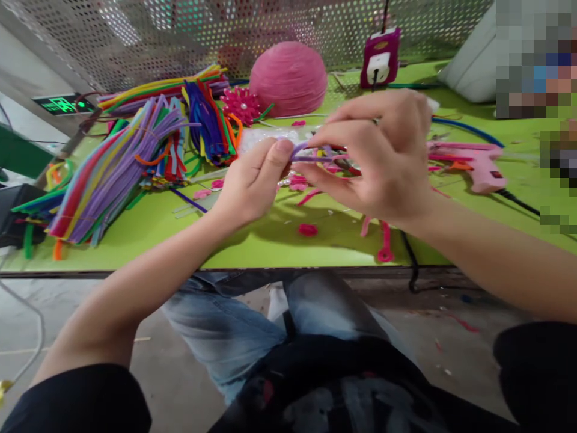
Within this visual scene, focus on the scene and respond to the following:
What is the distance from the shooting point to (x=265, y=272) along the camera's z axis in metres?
0.437

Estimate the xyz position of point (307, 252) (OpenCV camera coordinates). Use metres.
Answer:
(0.022, 0.061, 0.242)

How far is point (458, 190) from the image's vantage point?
30.1cm

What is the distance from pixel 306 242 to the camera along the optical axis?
249mm

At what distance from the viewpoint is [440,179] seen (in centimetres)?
31.3

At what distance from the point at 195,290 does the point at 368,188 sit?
434mm

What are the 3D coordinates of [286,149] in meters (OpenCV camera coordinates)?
(-0.003, -0.077, 0.167)

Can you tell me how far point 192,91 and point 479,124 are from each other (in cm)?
55.3

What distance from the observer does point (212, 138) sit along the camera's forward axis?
1.008 ft

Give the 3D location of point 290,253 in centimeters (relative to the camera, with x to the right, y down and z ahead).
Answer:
(0.0, 6.3, 24.2)

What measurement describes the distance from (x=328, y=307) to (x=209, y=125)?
55.1 cm

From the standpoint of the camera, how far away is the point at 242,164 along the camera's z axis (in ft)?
0.545

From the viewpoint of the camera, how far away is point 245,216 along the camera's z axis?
0.179 meters

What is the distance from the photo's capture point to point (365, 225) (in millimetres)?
258

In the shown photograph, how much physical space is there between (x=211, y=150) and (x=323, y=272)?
1.413 ft

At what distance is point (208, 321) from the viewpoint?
37.4 cm

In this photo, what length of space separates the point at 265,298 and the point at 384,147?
39.94 inches
